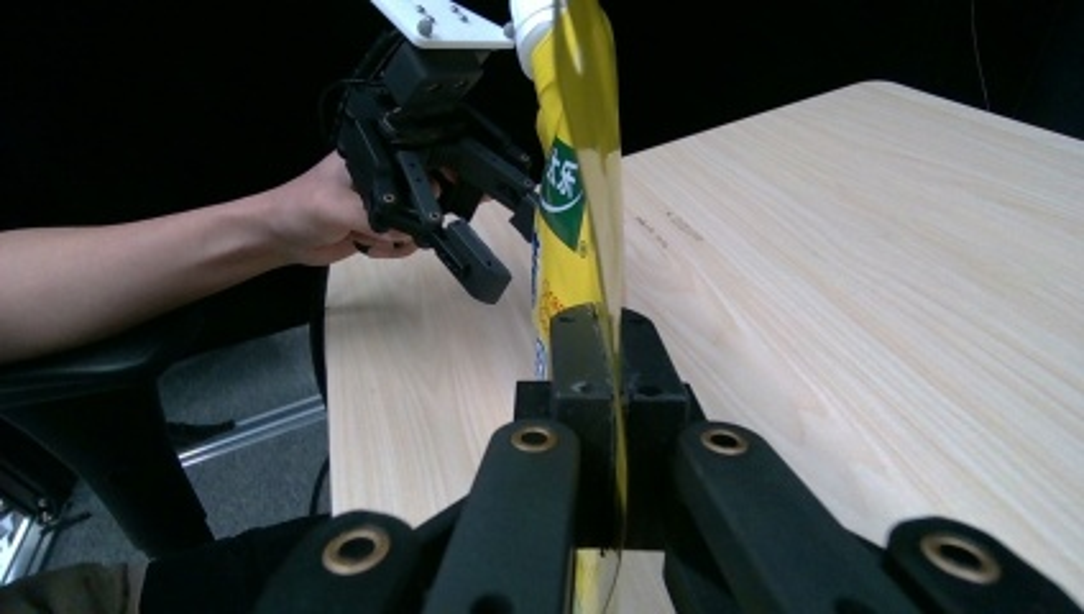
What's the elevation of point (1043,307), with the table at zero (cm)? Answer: Point (1043,307) is 0.0 cm above the table.
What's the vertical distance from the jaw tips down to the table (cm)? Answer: The fingertips are 17.1 cm off the table.
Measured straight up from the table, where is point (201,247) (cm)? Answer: Measured up from the table, point (201,247) is at 9.2 cm.
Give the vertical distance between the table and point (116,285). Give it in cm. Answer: Relative to the table, the height of point (116,285) is 8.4 cm.
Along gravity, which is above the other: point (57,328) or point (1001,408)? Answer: Of point (57,328) and point (1001,408), point (57,328) is higher.
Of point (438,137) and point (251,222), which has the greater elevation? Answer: Of point (438,137) and point (251,222), point (438,137) is higher.
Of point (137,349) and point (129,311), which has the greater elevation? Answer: The one that's higher is point (129,311).
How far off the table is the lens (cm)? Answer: The lens's height over the table is 24.8 cm.
